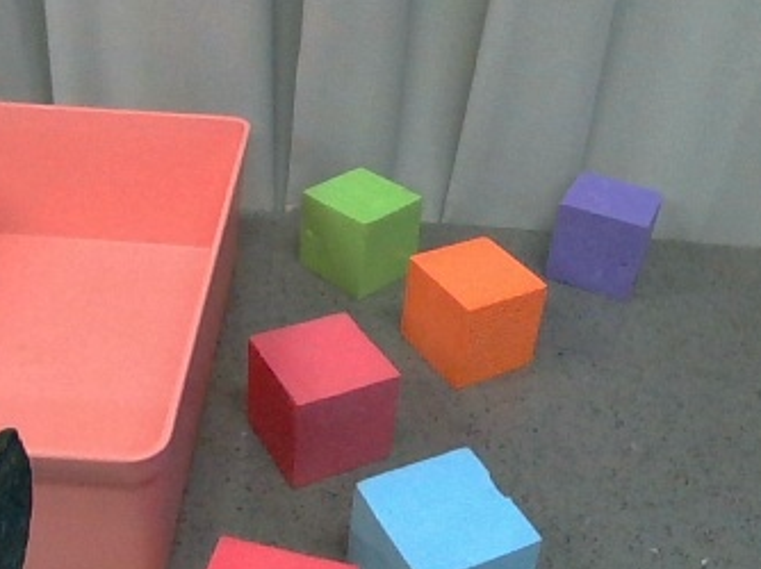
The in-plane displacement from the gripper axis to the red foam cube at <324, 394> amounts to 8 millimeters left and 196 millimeters down.
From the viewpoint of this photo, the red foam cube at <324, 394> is 446 millimeters away.
